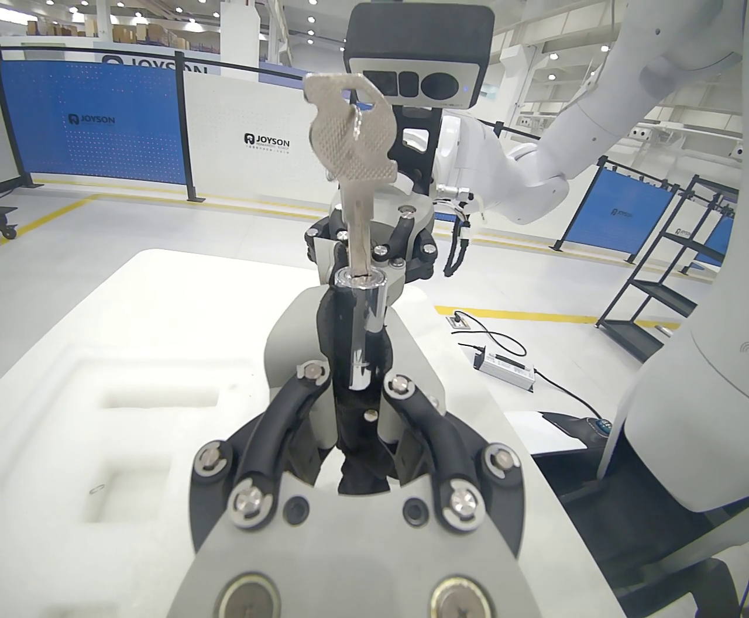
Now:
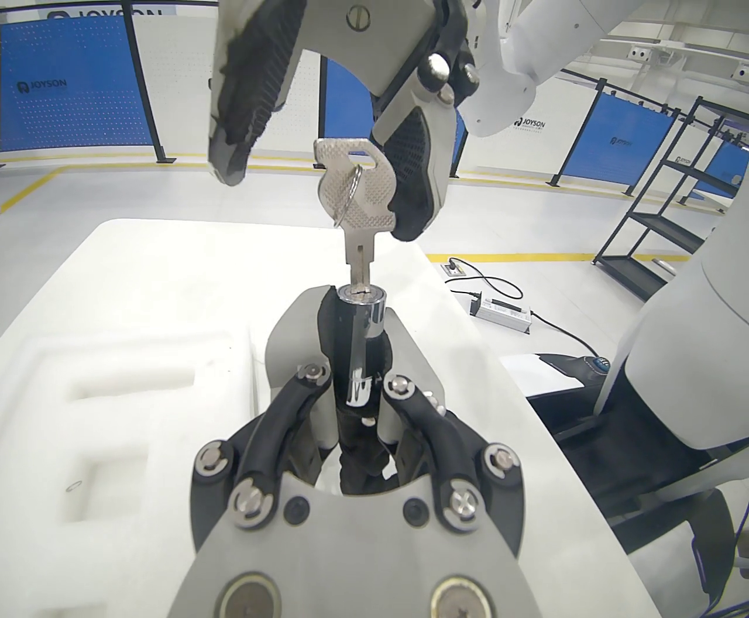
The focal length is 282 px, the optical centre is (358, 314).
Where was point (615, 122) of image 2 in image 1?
[616, 194]
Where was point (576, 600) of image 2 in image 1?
out of view
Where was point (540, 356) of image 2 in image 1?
[544, 414]
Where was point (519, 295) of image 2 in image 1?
[523, 352]
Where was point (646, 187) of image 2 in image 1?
[646, 256]
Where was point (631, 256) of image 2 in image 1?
[633, 322]
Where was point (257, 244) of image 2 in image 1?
[280, 283]
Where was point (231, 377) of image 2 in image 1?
[251, 402]
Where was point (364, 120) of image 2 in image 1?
hidden
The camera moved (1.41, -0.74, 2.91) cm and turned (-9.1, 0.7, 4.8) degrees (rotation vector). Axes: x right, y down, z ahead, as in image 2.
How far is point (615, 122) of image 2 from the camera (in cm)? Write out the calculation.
In image 1: (616, 194)
Lens distortion: too large to triangulate
Estimated depth ≈ 298.9 cm
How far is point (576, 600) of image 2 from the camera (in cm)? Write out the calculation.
In image 1: out of view, so can't triangulate
Estimated depth ≈ 19.1 cm
